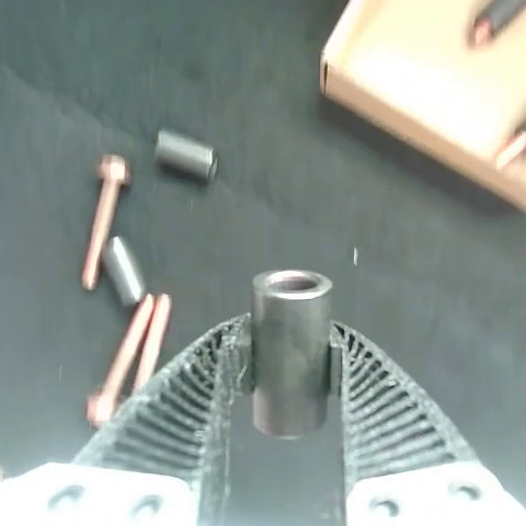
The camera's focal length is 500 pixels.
Give your best guess for how wide the dark held sleeve @ (292, 351) is. [cm] 1.9
Estimate the distance from the camera to the dark held sleeve @ (292, 351). [cm] 11.9
Figure out the length of the dark held sleeve @ (292, 351). [cm] 4.2
